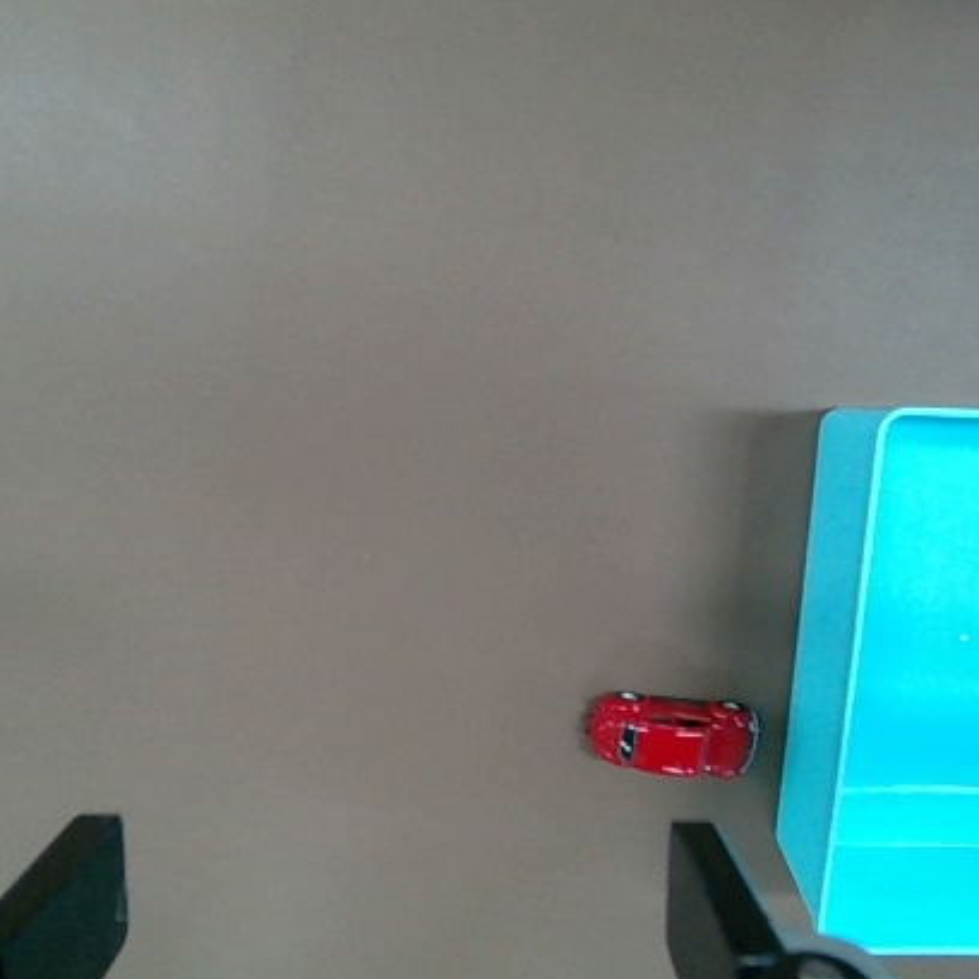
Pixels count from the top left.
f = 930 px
**How far am I from the toy seen at 649,735, measured at the fingertips? Measure in m.**
0.447 m.

